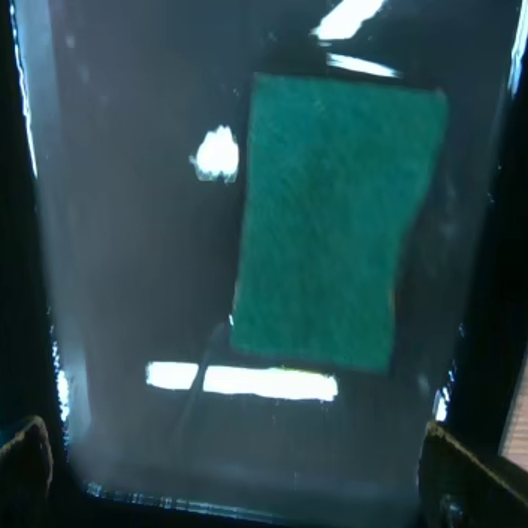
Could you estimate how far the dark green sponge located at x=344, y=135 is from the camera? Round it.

approximately 0.17 m

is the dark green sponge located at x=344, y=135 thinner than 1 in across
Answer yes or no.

no

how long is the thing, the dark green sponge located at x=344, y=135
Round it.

approximately 0.11 m

